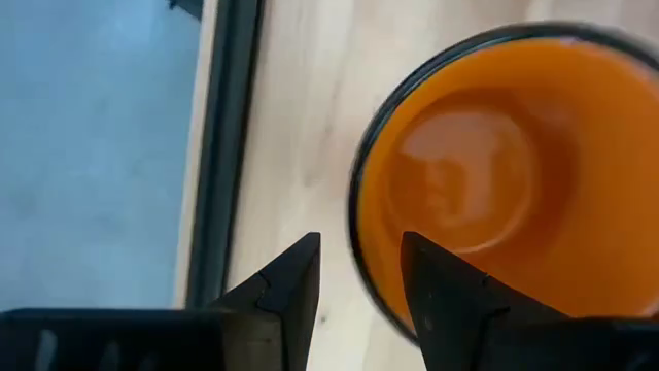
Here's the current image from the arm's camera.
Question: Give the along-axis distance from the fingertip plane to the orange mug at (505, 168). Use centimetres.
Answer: Around 6.2 cm to go.

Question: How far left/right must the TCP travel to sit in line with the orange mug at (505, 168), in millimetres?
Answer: My estimate is 75 mm to the right.

